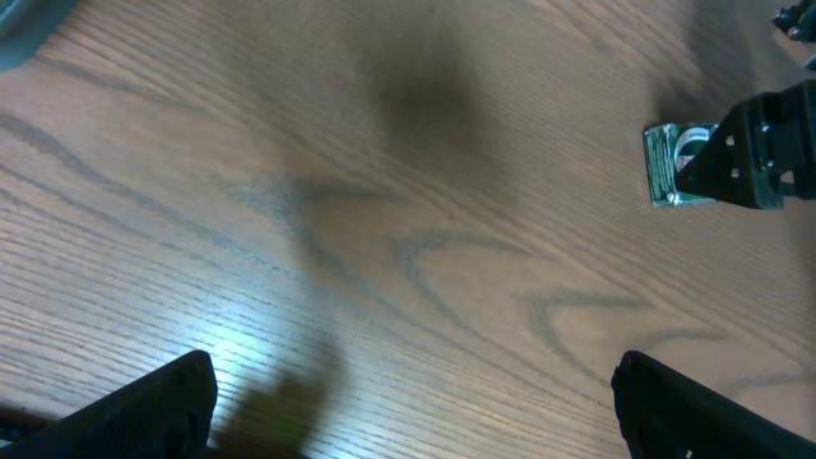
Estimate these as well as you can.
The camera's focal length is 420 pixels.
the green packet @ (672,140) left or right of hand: right
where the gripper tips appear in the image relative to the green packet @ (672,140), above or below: below
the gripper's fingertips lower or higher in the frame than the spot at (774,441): higher
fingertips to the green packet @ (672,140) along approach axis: 24.9 centimeters
